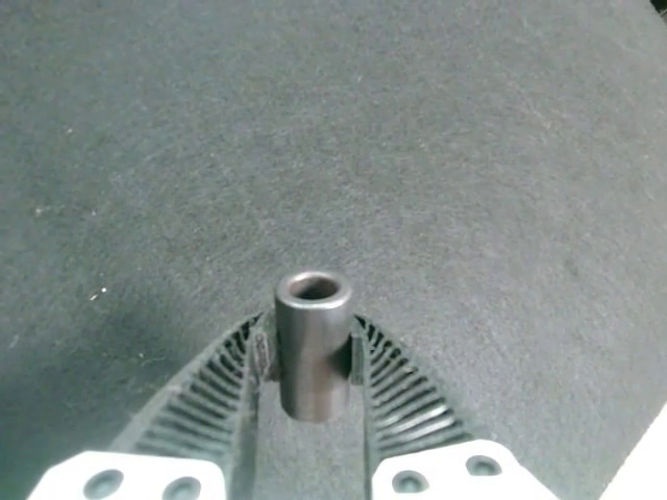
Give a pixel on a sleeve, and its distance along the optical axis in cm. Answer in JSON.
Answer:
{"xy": [313, 303], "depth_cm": 11.4}

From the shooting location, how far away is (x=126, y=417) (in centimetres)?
15.1

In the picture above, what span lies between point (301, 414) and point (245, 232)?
0.254ft

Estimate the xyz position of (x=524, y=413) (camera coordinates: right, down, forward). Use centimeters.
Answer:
(7.7, 7.0, 20.4)

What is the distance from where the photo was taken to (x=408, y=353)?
10.9cm

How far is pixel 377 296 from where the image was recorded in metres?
0.19

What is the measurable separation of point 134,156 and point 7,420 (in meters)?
0.09

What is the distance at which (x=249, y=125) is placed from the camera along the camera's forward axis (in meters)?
0.19

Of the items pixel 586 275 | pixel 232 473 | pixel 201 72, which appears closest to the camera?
pixel 232 473

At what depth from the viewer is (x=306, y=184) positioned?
0.19 meters

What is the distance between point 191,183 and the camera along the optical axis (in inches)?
6.96

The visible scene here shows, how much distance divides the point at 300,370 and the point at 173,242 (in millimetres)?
77

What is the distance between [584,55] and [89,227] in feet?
0.92

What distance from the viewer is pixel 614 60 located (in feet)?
0.95

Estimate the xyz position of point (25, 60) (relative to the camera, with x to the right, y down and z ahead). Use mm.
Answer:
(-114, -67, 166)

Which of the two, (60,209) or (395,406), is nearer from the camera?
(395,406)

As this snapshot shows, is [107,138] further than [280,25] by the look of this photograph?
No

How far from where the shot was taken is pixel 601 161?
26.2 centimetres
